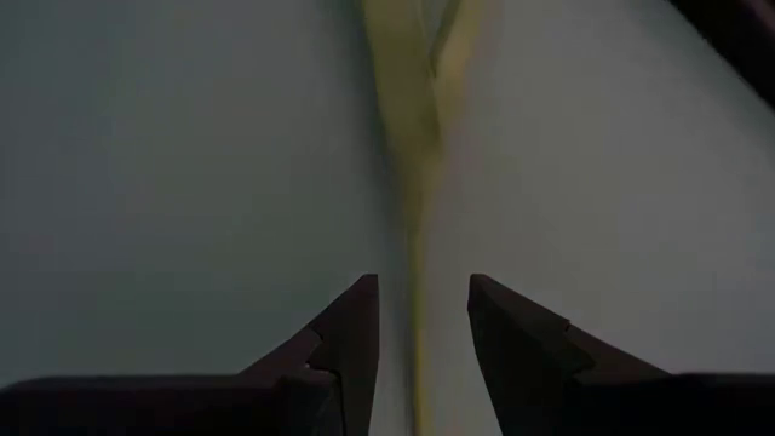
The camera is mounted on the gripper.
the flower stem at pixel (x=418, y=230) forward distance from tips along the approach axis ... 0.02 m
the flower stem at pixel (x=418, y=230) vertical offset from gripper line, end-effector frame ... up by 0.01 m
